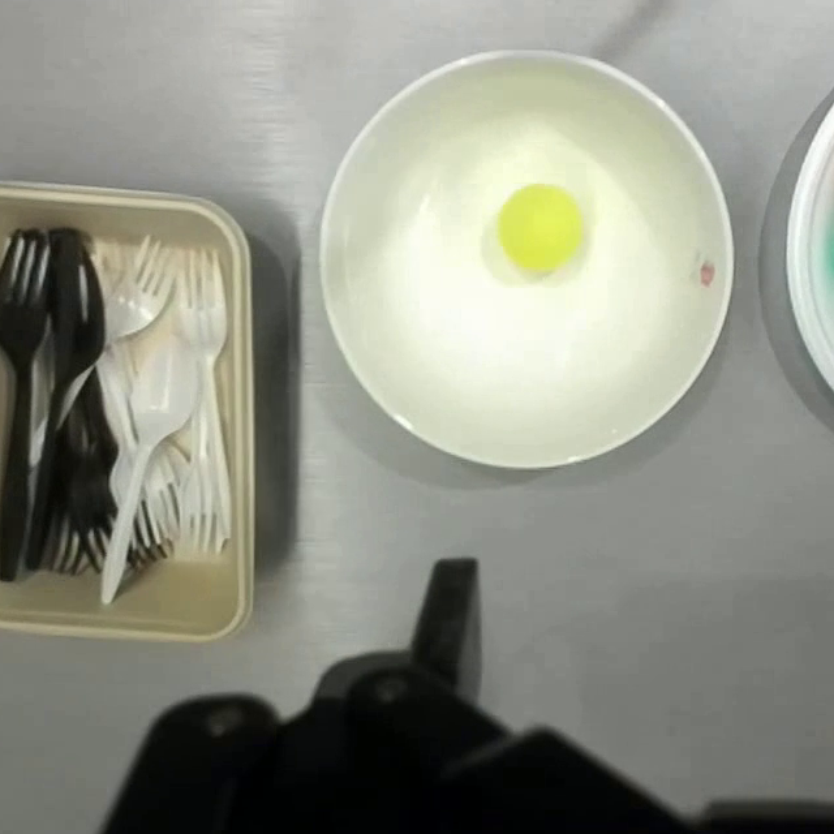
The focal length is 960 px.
* **the white bowl near [524, 365] width:** 179 millimeters
* **the white bowl near [524, 365] range from camera:** 480 millimeters
* **object width the yellow ball:** 39 millimeters
* **d(the white bowl near [524, 365], the yellow ball near [541, 228]):** 70 millimeters
